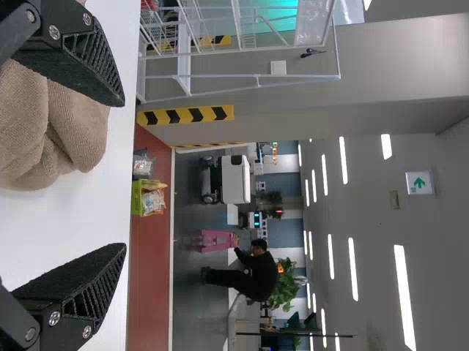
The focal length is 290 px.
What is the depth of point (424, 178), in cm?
283.5
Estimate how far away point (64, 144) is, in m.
0.334
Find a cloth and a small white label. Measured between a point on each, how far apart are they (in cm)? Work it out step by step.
Cloth: at (53, 127), depth ≈ 32.8 cm
Small white label: at (419, 183), depth ≈ 283.6 cm
Offset in the image plane ≈ 201.5 cm
Depth offset = 283.6 − 32.8 = 250.8 cm
Total distance = √(offset in the image plane² + depth offset²) = √(201.5² + 250.8²) = 321.7 cm
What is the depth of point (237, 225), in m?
8.184
